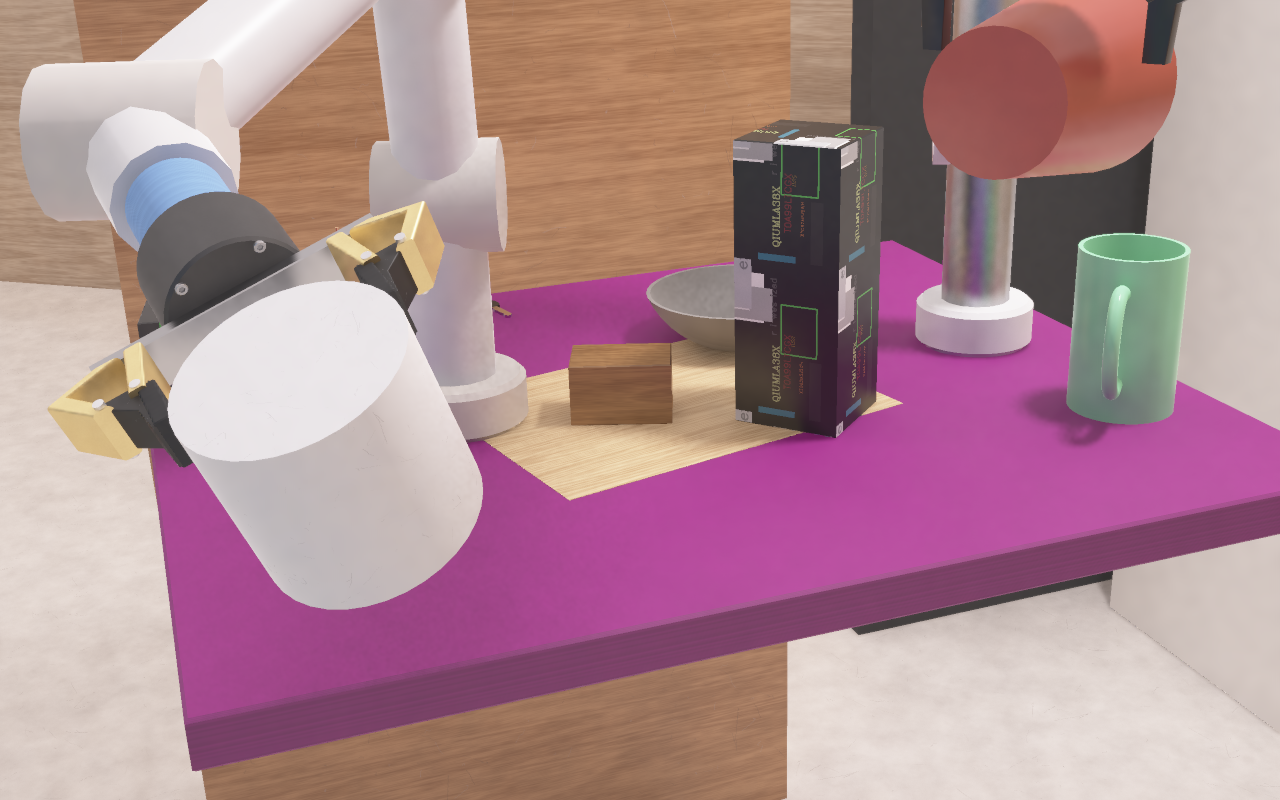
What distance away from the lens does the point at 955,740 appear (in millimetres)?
2075

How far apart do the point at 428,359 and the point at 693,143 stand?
2.278ft

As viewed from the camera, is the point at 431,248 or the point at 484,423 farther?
the point at 484,423

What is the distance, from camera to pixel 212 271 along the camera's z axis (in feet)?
1.898

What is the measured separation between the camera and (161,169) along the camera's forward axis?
642mm

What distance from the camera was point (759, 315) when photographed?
0.979 metres

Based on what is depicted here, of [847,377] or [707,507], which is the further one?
[847,377]

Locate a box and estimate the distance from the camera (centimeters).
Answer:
[807, 274], 95.1 centimeters

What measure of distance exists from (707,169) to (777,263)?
68.5 cm

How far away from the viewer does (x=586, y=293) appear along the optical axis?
130.3cm

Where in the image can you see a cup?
[1048,90]

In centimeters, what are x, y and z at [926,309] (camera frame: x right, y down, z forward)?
(21.8, -6.9, 112.9)

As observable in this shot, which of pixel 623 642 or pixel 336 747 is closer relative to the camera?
pixel 623 642

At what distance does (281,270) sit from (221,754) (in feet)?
0.842

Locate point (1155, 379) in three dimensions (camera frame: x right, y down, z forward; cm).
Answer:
(34.0, -1.4, 97.8)

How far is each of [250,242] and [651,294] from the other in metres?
0.610

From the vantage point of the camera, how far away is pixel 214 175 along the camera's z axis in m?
0.651

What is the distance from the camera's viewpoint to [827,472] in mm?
932

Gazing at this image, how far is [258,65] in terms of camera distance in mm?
742
